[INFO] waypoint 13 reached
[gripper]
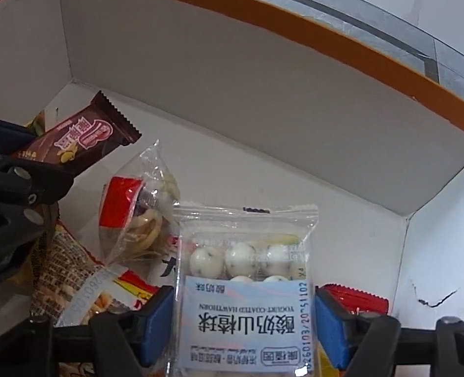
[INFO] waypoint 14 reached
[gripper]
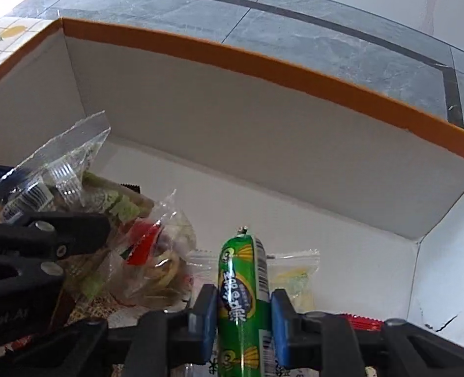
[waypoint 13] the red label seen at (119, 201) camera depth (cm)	16.5
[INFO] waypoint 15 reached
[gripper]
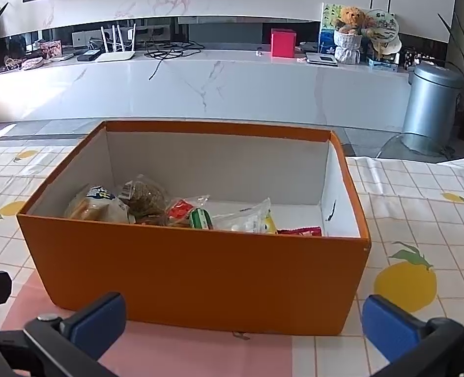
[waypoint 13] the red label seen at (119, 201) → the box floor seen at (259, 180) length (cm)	10.1
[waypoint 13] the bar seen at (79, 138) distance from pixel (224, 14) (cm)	9.5
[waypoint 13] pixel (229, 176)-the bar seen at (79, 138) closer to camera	bar seen at (79, 138)
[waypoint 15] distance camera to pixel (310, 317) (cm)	30.2
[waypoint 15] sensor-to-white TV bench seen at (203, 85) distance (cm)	174.0
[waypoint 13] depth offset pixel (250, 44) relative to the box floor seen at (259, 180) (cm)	-5.3
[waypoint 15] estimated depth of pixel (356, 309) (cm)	34.1
